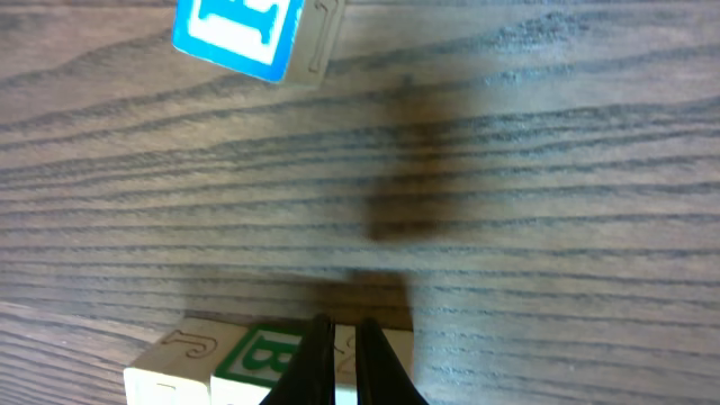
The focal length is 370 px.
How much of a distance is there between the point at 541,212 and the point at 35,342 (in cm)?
21.6

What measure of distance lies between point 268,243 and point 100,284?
7.9 centimetres

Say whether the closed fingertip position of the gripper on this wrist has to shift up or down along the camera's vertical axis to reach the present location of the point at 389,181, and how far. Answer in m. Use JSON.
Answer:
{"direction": "up", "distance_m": 0.041}

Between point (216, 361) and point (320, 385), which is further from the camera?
point (216, 361)

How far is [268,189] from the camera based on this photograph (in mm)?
123

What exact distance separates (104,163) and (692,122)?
0.186 meters

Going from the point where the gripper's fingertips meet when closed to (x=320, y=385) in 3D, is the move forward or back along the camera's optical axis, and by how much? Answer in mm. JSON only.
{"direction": "back", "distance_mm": 30}

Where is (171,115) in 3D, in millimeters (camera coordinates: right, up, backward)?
(-63, 29, -124)

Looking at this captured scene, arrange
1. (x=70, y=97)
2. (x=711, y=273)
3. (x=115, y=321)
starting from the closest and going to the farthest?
1. (x=711, y=273)
2. (x=70, y=97)
3. (x=115, y=321)

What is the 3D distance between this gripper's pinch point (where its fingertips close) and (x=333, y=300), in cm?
3.4

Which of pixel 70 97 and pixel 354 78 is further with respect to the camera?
pixel 70 97

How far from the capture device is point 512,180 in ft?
0.351

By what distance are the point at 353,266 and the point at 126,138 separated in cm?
9.3

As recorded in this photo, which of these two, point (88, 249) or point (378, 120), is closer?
point (378, 120)

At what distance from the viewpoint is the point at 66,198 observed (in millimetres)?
141

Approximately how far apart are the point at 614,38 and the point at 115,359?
21.3cm

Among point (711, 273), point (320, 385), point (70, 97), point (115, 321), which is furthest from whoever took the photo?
point (115, 321)

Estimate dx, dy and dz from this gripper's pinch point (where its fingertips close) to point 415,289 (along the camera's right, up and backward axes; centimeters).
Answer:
(2.0, 0.5, -2.6)

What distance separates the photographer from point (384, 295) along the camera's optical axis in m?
0.124

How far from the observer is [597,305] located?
111 mm

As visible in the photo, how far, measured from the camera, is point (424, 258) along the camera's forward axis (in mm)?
118

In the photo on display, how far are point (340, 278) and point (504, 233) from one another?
5.5 centimetres

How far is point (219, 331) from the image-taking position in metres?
0.133

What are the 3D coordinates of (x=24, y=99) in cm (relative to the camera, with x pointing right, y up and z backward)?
(-12.3, 3.8, -13.4)

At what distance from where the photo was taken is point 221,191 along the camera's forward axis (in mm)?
127

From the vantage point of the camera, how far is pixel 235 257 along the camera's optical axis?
132mm

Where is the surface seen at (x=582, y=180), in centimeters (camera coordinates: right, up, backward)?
(6.4, 0.6, -10.3)
